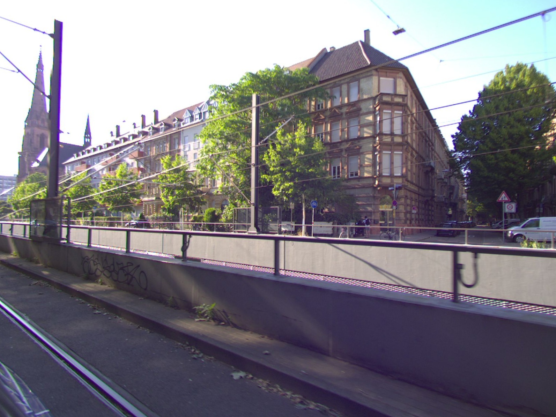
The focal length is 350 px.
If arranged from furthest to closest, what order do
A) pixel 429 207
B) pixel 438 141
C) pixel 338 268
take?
pixel 438 141, pixel 429 207, pixel 338 268

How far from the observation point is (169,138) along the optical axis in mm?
57779

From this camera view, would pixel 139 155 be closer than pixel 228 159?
No

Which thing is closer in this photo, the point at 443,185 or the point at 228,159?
the point at 228,159

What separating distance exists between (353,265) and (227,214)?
3157 cm

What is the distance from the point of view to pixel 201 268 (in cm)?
1850

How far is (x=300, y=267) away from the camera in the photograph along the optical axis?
13835 millimetres

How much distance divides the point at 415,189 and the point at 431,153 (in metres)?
16.1

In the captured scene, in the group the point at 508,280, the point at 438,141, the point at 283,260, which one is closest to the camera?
the point at 508,280

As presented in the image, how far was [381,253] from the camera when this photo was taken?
11.4 m

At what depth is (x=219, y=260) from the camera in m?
17.4

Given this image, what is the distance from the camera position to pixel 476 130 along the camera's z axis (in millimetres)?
36937

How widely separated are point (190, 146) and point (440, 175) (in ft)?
132

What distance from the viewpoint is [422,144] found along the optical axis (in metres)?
44.2

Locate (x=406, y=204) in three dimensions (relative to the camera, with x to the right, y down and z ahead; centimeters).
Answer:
(1326, -41, 3540)

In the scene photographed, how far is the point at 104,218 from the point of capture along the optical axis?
67979 millimetres

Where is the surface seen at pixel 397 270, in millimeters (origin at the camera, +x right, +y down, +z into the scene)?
(3833, 1941, 11043)

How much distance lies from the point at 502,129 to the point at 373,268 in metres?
32.1

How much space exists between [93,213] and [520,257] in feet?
202

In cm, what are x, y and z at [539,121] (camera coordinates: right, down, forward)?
(2704, -871, 3497)

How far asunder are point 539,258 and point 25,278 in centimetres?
1274

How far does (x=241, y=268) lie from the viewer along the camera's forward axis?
1628 cm

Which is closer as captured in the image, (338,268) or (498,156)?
(338,268)
